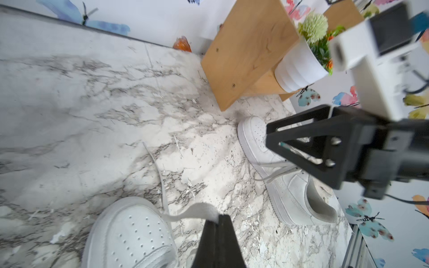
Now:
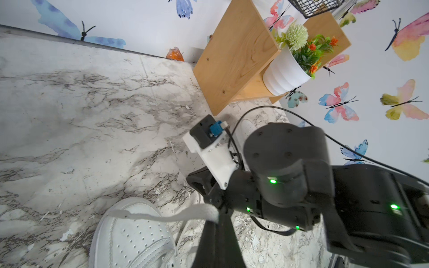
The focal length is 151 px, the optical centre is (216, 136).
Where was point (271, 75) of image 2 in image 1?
[284, 70]
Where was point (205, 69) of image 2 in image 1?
[213, 60]
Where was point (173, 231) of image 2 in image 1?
[175, 235]
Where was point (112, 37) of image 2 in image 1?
[116, 23]
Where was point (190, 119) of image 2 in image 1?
[197, 114]
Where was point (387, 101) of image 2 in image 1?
[411, 101]
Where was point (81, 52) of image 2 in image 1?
[82, 37]
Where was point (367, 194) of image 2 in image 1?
moved
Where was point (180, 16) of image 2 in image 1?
[189, 1]
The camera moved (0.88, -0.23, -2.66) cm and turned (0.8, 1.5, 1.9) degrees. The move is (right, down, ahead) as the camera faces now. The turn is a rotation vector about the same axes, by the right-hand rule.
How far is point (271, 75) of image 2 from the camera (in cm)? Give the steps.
In image 1: (284, 70)
Lens distortion: small
Corrected for the turn = (284, 70) rotated by (-0.8, -1.5, -1.9) degrees = (277, 71)
Parallax in x = 277 − 271 = 6 px, too small to triangulate
Depth ≈ 49.6 cm
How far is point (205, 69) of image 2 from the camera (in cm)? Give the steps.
In image 1: (213, 60)
Lens distortion: small, but non-square pixels can throw off triangulation
Depth ≈ 41.1 cm
